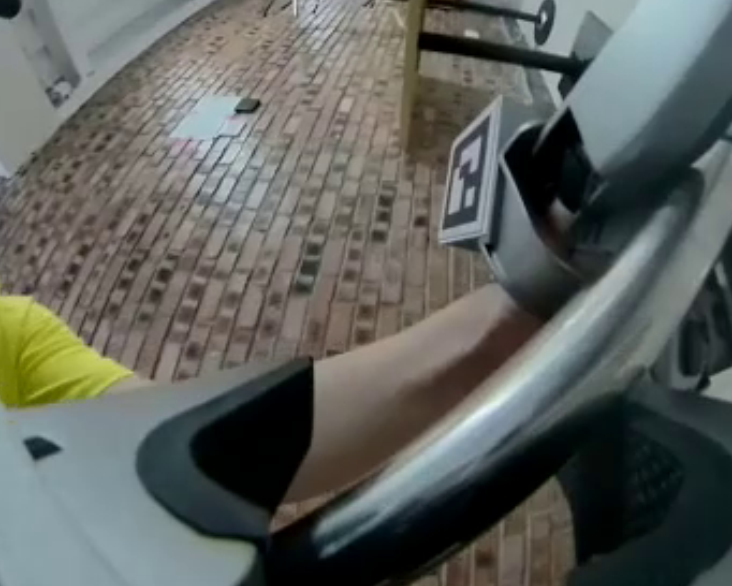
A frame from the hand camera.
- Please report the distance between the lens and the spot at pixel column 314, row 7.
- around 65.3 inches
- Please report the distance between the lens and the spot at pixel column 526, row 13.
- around 46.3 inches
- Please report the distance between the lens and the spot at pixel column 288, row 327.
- around 33.7 inches
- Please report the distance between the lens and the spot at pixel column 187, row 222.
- around 39.2 inches
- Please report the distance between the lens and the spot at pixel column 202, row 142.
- around 45.0 inches
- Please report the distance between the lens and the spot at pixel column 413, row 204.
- around 39.2 inches
